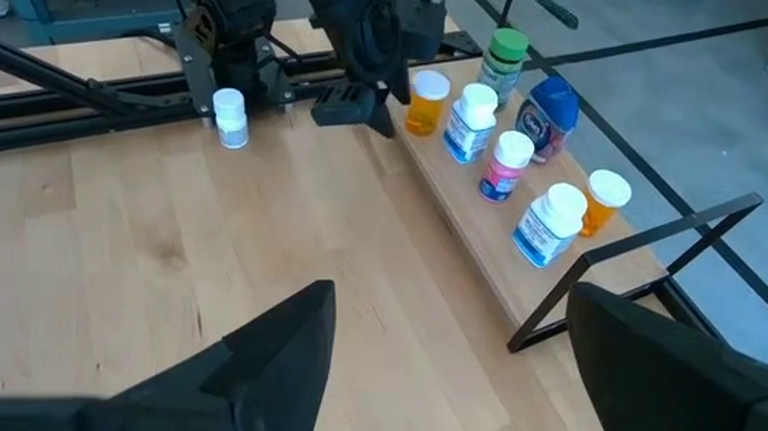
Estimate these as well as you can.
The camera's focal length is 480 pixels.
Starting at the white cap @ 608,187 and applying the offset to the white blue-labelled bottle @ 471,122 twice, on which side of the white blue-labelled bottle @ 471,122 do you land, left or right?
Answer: Left.
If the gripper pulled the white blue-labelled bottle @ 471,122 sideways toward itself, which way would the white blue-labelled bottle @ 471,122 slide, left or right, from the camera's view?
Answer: Left.
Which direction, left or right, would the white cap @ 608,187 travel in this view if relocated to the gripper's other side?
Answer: Left.
